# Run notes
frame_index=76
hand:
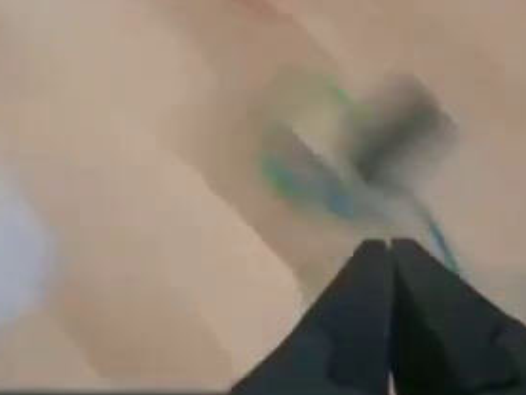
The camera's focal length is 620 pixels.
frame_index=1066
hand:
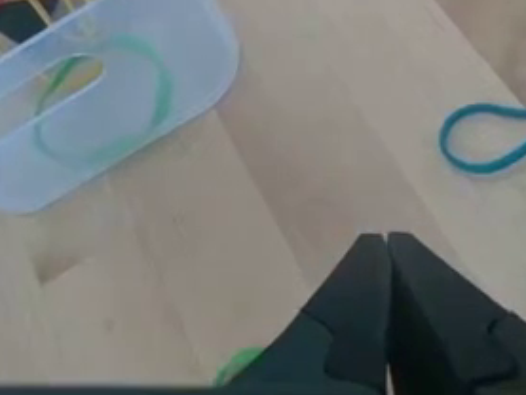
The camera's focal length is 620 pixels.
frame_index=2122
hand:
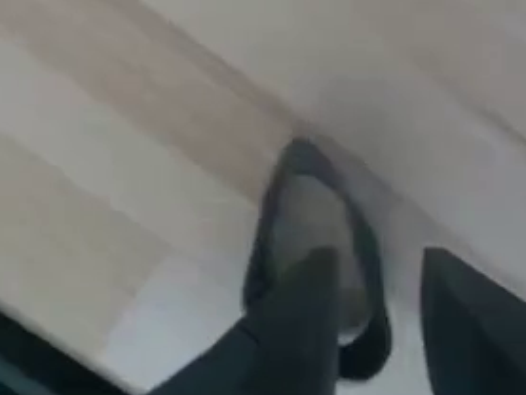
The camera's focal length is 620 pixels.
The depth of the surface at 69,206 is 6.2 inches.
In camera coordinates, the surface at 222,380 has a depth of 2.4 inches.
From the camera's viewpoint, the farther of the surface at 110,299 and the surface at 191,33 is the surface at 110,299.
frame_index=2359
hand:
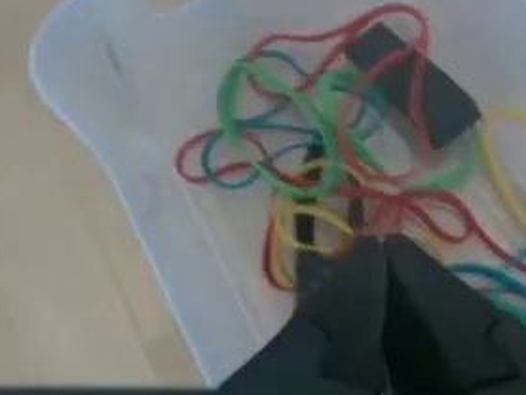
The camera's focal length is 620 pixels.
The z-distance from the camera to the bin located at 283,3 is 10.7 inches.
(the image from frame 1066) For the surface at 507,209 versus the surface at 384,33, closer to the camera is the surface at 507,209.
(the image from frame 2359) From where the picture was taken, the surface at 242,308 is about 9.6 inches away.
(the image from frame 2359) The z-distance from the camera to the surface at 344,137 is 9.3 inches.
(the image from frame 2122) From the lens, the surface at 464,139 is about 5.2 inches away.
